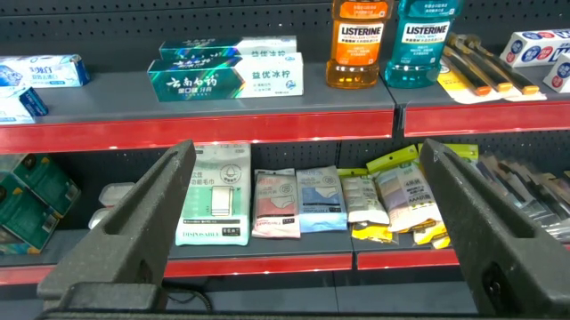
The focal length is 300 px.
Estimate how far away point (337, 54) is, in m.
0.399
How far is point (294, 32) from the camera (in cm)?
61.7
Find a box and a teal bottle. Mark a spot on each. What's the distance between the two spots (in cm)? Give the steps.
Box: at (238, 76), depth ≈ 39.5 cm
Teal bottle: at (428, 16), depth ≈ 35.4 cm
Gap in the image plane ≈ 24.4 cm
Depth gap = 39.5 - 35.4 = 4.1 cm
Total distance = sqrt(gap in the image plane^2 + depth gap^2) = sqrt(24.4^2 + 4.1^2) = 24.7 cm
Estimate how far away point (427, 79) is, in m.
0.413
